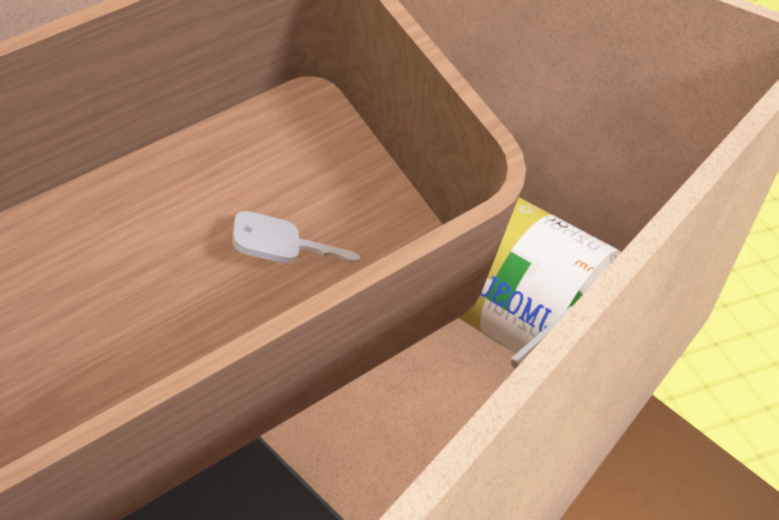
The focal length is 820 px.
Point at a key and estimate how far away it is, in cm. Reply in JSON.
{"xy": [278, 240], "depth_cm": 31.6}
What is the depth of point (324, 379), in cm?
28.7
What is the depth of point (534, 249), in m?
0.37
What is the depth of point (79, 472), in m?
0.23
